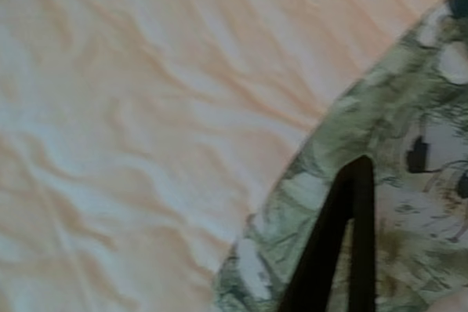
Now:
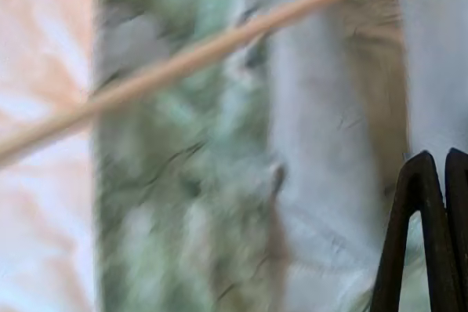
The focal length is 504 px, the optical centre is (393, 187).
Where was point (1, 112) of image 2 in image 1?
[179, 83]
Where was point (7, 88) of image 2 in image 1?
[180, 65]
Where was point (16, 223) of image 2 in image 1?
[203, 170]
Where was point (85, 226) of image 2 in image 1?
[253, 179]
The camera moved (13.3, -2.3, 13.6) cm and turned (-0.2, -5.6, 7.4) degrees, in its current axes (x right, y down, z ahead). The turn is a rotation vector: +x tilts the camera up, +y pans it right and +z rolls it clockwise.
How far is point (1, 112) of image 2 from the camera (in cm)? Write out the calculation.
Same point in image 1: (179, 83)
Lens distortion: small
Without the rotation = (179, 83) rotated by (0.2, 5.6, -7.4) degrees = (224, 109)
Shift in x = 224 − 1 = 223 px
Pixels from centre = 224 − 393 = -169 px
Depth = (focal length × move right − pixels from centre × move ahead) ÷ shift = (504 × 13.3 − (-169) × 13.6) ÷ 223 = (6703.2 − (-2298.4)) ÷ 223 = 9001.6 ÷ 223 = 40.4 cm
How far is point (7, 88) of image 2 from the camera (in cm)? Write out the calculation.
Same point in image 1: (180, 65)
Lens distortion: too large to triangulate
Estimated depth ≈ 41.5 cm
